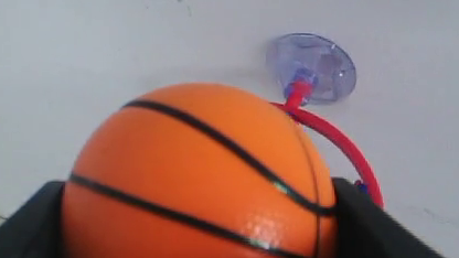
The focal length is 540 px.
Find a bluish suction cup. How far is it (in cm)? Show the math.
Pixel: (306, 57)
Opposite edges: (272, 71), (354, 65)
Span in pixels = √((354 - 272)² + (71 - 65)²) = 82 px
Physical span ≈ 3.5 cm
Distance from the camera = focal length × physical span / span in pixels = 540 × 3.5 / 82 = 23.0 cm
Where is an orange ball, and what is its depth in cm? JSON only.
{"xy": [201, 226], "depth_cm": 8.8}
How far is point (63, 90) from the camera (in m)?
0.33
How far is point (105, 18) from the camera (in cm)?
26.8
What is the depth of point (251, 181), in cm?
9.1
